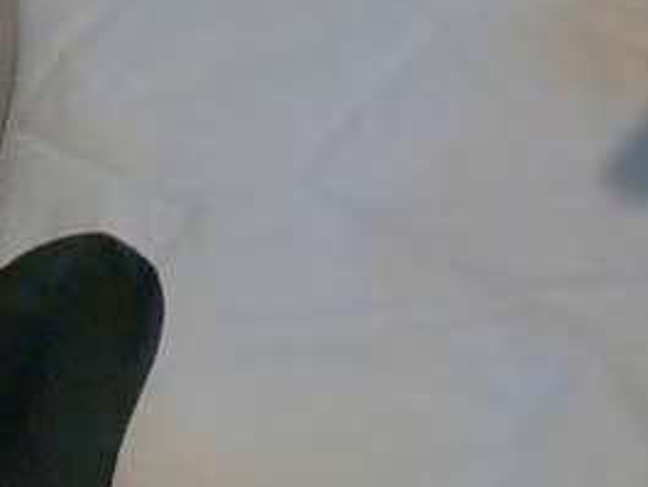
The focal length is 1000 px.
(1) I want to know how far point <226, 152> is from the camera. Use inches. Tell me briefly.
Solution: Estimated at 12.3 inches.
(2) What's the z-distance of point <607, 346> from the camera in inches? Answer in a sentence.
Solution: It's about 9.9 inches away.
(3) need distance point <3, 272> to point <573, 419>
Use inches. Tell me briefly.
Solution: Around 7.0 inches.
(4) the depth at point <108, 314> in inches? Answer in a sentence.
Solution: The camera is 3.6 inches from point <108, 314>.
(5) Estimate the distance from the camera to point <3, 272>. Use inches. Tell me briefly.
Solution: Maybe 3.6 inches.
